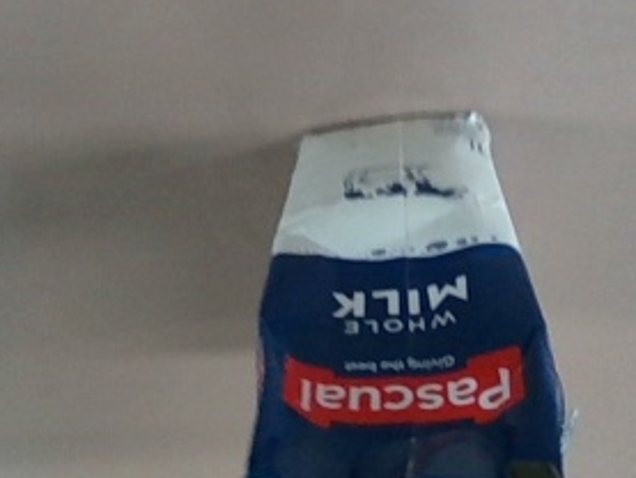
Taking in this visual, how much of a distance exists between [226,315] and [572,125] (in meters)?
0.163

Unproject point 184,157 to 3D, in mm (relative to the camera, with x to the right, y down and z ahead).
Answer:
(-53, -33, 351)

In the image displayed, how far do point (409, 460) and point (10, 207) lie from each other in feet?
0.802

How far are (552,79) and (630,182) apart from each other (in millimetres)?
55

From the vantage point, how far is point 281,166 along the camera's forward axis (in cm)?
35.3

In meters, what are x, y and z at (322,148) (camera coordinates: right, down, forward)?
(0.002, -0.034, 0.329)

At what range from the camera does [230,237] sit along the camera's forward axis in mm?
367

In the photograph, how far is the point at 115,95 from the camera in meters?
0.339

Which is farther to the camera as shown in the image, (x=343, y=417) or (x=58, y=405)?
(x=58, y=405)

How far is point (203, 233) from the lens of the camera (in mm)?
366

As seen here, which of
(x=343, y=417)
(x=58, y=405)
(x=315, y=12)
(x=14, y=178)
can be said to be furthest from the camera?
(x=58, y=405)

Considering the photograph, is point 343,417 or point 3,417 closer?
point 343,417

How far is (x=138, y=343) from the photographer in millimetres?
391

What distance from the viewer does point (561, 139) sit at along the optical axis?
0.346 meters

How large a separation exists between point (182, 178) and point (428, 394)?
0.195 metres

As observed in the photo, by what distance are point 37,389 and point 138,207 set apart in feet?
0.340

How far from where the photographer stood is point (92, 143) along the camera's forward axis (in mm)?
348

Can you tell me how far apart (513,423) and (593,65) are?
0.646 ft

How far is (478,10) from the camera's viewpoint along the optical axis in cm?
32.4

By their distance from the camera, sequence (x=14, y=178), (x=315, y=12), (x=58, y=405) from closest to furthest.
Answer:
(x=315, y=12) → (x=14, y=178) → (x=58, y=405)

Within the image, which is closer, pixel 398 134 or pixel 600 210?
pixel 398 134

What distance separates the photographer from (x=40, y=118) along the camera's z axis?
0.344 m

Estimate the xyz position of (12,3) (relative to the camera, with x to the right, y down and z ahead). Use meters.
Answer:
(-0.114, -0.088, 0.323)
